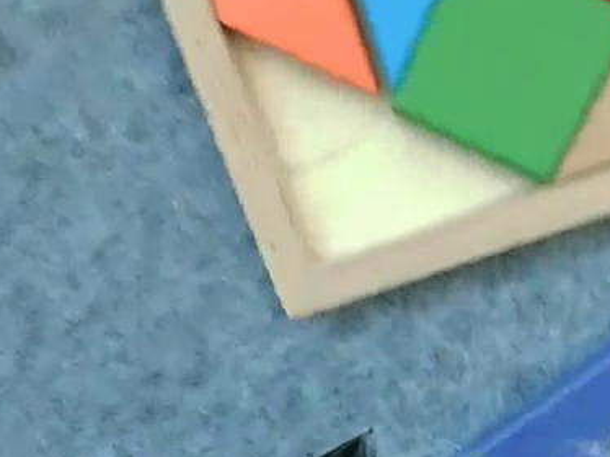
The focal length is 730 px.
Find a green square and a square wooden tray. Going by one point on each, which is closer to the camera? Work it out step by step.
Green square: pixel (517, 49), depth ≈ 13.9 cm
Square wooden tray: pixel (322, 273), depth ≈ 16.3 cm
Comparison: 13.9 < 16.3
Closer: green square
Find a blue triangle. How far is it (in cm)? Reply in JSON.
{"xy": [550, 448], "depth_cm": 16.1}
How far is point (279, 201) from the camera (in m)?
0.159
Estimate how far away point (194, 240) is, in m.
0.167
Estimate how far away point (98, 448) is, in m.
0.185
